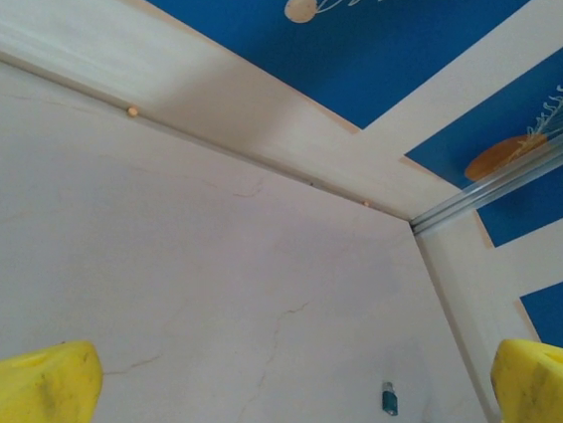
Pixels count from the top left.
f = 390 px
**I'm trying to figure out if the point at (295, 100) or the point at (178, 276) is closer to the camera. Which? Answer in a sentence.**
The point at (295, 100) and the point at (178, 276) differ in depth, and the closer of them is the point at (178, 276).

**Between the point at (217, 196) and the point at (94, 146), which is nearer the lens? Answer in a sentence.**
The nearer to the camera, of the point at (94, 146) and the point at (217, 196), is the point at (94, 146).

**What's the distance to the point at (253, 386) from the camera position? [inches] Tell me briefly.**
The point at (253, 386) is at a depth of 15.9 in.

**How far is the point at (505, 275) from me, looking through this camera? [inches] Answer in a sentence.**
The distance from the camera to the point at (505, 275) is 31.3 in.

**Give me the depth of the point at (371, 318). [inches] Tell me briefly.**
The point at (371, 318) is at a depth of 23.9 in.

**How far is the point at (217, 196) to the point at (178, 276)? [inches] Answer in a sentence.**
Measured in 3D, the distance from the point at (217, 196) to the point at (178, 276) is 5.3 in.

